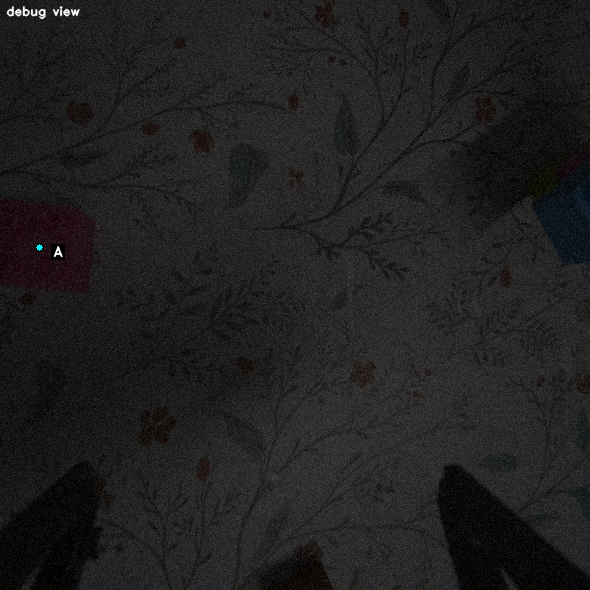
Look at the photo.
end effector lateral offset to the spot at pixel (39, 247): Left by 9.4 cm
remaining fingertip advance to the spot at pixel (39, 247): 6.2 cm
